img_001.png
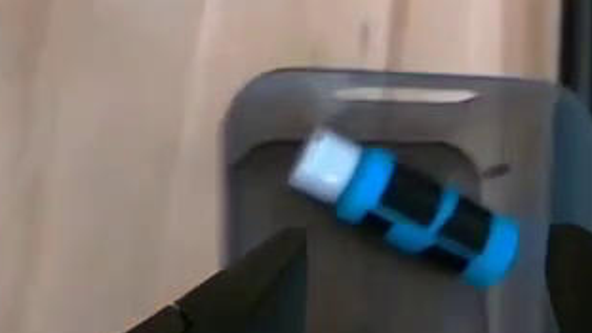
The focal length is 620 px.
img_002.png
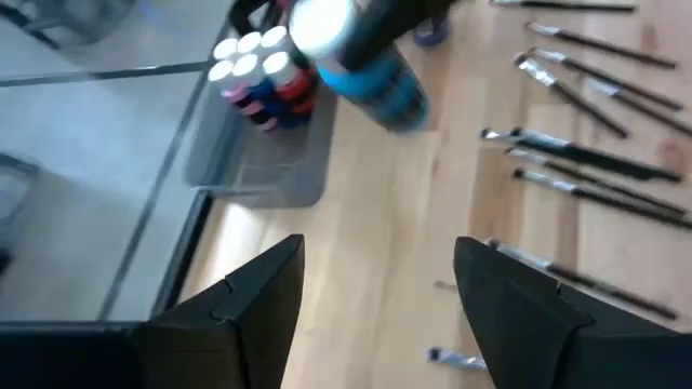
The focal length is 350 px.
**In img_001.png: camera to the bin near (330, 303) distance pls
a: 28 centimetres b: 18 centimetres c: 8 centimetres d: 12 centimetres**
a

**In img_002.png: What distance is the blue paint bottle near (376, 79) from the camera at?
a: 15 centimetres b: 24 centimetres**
a

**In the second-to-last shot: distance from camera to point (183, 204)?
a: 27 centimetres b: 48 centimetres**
a

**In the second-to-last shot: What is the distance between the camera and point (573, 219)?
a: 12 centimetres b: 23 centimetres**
b

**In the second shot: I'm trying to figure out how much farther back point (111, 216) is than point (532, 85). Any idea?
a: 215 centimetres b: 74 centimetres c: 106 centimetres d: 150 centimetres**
d

